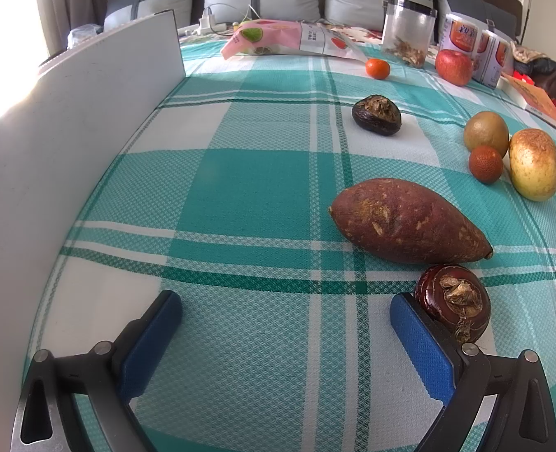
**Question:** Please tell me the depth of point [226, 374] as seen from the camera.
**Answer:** 4 inches

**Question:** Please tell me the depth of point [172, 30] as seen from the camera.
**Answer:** 8 inches

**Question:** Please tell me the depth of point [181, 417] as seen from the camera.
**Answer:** 3 inches

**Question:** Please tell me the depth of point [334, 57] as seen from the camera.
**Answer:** 12 inches

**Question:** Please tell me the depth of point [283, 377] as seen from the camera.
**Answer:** 4 inches

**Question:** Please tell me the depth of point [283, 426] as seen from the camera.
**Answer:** 3 inches

